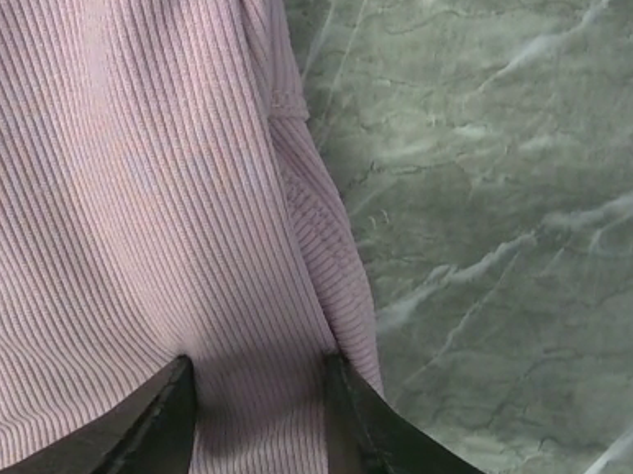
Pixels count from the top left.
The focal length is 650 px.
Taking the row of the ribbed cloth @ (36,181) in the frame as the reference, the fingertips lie below it.
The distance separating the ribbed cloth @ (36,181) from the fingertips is 0.065 meters.
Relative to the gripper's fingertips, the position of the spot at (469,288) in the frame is higher.
